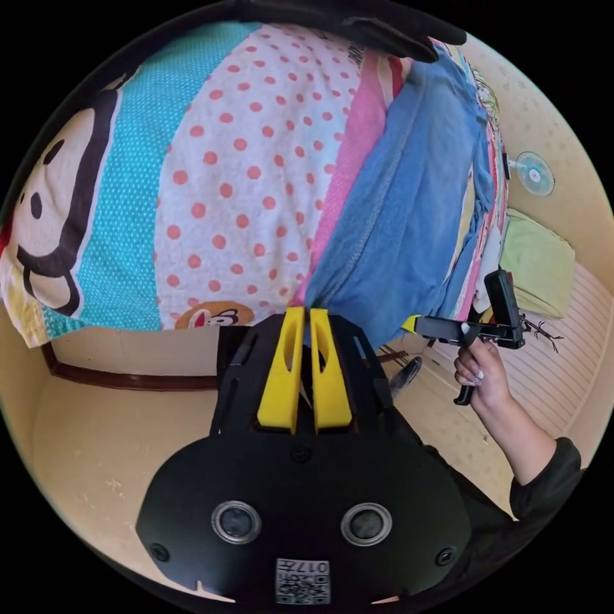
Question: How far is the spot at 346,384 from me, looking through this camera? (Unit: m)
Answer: 0.075

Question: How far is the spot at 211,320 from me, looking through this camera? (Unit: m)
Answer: 0.137

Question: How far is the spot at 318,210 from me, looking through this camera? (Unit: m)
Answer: 0.131

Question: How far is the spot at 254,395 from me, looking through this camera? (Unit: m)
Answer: 0.068

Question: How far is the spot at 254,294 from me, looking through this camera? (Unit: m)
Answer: 0.135

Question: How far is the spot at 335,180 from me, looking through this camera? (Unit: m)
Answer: 0.124

